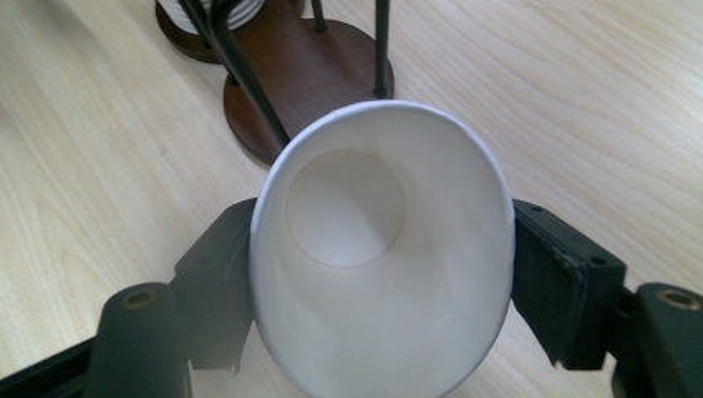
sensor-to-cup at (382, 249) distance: 15.1 centimetres
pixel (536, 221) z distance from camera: 8.2 centimetres
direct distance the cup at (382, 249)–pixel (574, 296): 8.9 centimetres
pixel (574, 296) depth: 6.7 centimetres
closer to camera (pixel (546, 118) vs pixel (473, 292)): Pixel (473, 292)
